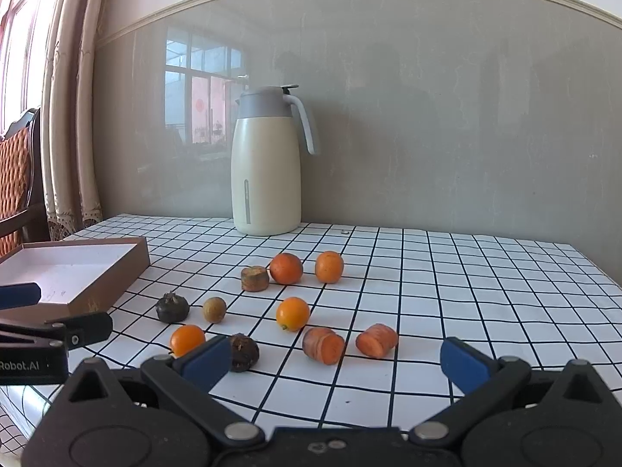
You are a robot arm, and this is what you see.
Q1. Is the small orange kumquat's width under 1.8 centimeters? Return a boolean.
A1. false

Q2. Determine the physical width of the brownish cut carrot stub. Use centimeters.
A2. 3.5 centimeters

Q3. Give me the range from the camera to the small tan longan. Use centimeters.
A3. 31.0 centimeters

Q4. what depth is the brownish cut carrot stub at
Use centimeters.
A4. 38.1 centimeters

